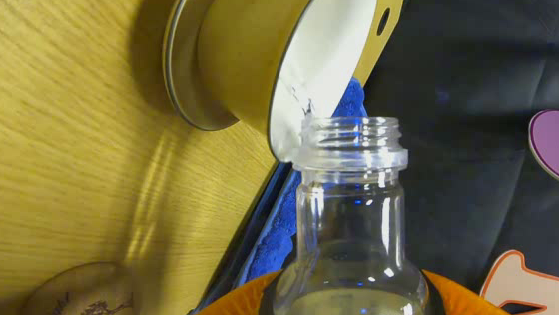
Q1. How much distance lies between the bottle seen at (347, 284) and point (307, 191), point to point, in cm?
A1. 3.9 centimetres.

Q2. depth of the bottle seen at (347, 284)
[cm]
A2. 9.4 centimetres.

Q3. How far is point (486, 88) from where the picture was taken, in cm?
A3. 45.8 centimetres.

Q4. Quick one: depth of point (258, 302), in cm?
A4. 11.0 centimetres.

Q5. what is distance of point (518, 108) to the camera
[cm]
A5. 42.6 centimetres.

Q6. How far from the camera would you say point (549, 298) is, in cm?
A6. 27.6 centimetres.

